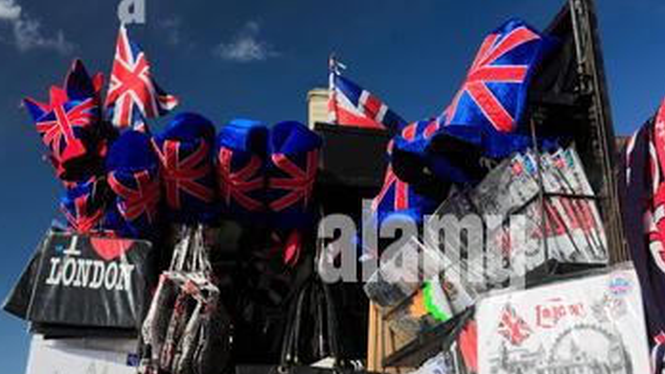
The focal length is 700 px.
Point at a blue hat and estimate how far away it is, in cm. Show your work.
Location: (137, 183)
Edge pixels: (129, 131), (144, 236)
Span in the image = √((144 − 129)² + (236 − 131)²) = 106 px
Real span ≈ 32.1 cm
Distance from the camera = focal length × real span ÷ span in the image = 700 × 32.1 ÷ 106 = 212.0 cm
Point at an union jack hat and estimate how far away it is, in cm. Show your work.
Location: (69, 121)
Edge pixels: (68, 179), (75, 60)
Span in the image = √((75 − 68)² + (179 − 60)²) = 119 px
Real span ≈ 39.6 cm
Distance from the camera = focal length × real span ÷ span in the image = 700 × 39.6 ÷ 119 = 232.9 cm
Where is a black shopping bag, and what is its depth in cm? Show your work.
Location: (91, 282)
Edge pixels: (33, 286), (150, 277)
Span in the image = √((150 − 33)² + (286 − 277)²) = 117 px
Real span ≈ 37.6 cm
Distance from the camera = focal length × real span ÷ span in the image = 700 × 37.6 ÷ 117 = 225.0 cm
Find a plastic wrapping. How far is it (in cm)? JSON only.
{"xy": [564, 373], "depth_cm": 127.1}
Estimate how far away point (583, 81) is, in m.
1.521
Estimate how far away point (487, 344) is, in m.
1.390
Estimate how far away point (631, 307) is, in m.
1.235
